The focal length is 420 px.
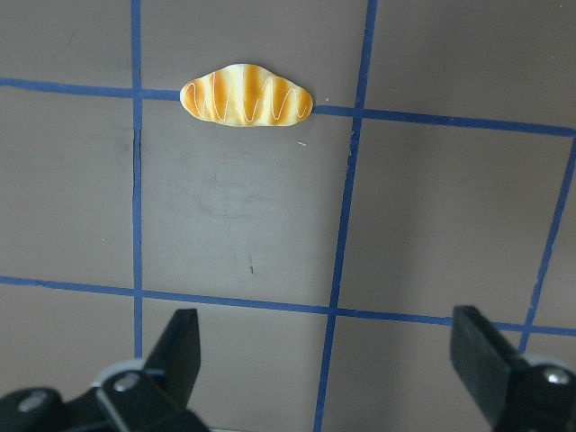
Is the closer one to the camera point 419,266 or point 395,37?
point 395,37

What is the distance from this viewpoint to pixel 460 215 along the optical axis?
47.8cm

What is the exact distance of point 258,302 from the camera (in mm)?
516

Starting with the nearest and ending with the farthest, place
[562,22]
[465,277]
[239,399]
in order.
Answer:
[562,22]
[465,277]
[239,399]

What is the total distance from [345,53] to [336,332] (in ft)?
1.068

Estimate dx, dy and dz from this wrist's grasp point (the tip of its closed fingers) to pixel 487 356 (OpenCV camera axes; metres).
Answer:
(0.042, 0.001, -0.041)

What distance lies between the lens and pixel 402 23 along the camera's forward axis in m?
0.426

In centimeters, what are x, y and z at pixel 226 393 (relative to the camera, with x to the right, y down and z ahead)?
(-9.1, 23.5, 55.3)

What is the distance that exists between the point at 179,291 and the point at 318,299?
0.169 metres

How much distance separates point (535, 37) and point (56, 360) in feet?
2.221

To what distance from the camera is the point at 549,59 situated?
0.431 meters

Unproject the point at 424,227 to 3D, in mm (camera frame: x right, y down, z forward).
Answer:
(148, 15, 483)

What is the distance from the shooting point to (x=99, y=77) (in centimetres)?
44.7

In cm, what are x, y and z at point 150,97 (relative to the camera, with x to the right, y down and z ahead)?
(-15.5, -12.5, 45.1)

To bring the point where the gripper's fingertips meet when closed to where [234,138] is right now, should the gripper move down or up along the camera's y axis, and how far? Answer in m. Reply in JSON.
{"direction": "up", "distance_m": 0.122}

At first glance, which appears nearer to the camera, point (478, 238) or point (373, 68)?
point (373, 68)

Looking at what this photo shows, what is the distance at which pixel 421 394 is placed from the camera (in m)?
0.546

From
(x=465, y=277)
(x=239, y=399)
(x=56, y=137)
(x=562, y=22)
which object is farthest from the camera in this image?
(x=239, y=399)

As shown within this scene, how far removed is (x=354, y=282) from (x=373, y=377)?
13.7cm

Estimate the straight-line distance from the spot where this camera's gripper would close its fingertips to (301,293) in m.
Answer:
0.356

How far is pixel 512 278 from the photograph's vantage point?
49.8cm

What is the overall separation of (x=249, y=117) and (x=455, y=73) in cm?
21.9

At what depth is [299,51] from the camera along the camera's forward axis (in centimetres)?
43.5

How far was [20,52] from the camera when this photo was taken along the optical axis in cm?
44.2

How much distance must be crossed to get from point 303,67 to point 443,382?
1.392 ft

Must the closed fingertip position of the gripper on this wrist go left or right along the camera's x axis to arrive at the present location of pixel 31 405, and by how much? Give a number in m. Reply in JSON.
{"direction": "left", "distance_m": 0.068}

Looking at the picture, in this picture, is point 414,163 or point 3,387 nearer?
point 414,163
